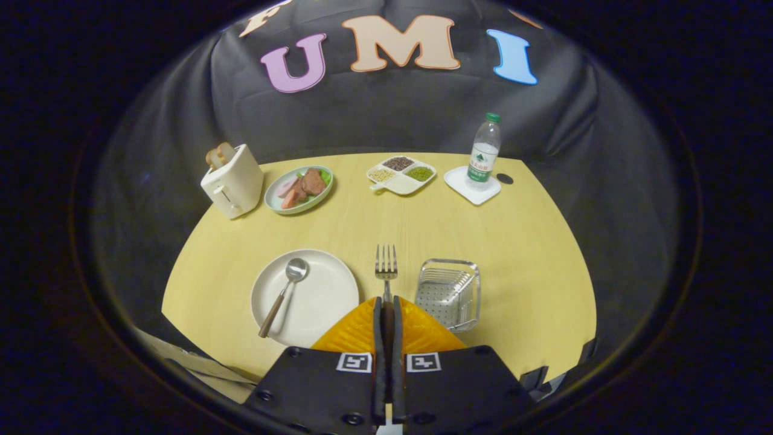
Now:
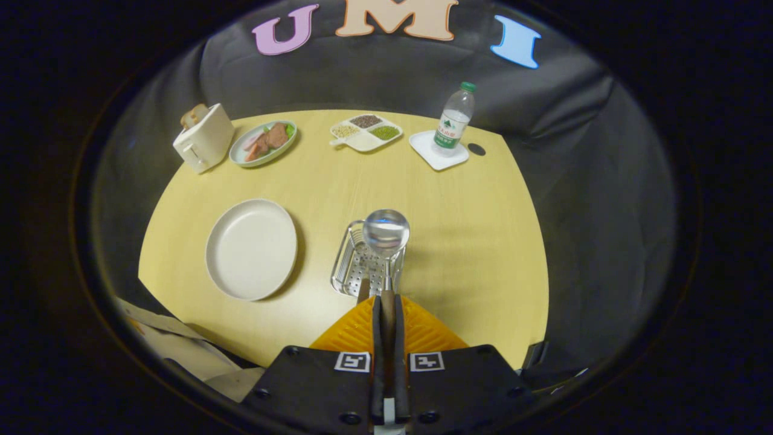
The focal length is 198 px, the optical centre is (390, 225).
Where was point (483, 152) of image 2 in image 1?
[511, 180]
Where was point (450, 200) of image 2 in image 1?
[495, 232]
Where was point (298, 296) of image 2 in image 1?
hidden
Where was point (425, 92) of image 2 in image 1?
[446, 127]
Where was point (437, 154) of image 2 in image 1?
[473, 189]
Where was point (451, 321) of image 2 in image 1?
[511, 343]
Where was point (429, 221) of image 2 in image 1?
[481, 254]
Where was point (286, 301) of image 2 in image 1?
hidden
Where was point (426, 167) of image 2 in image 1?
[466, 203]
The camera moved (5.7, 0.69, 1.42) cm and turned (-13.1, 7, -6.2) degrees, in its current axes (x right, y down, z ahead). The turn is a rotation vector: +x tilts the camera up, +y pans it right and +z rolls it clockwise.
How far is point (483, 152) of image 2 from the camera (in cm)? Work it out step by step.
In image 1: (511, 180)
Lens distortion: too large to triangulate
Depth ≈ 48.0 cm
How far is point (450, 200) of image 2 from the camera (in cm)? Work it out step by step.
In image 1: (495, 232)
Lens distortion: too large to triangulate
Depth ≈ 39.7 cm
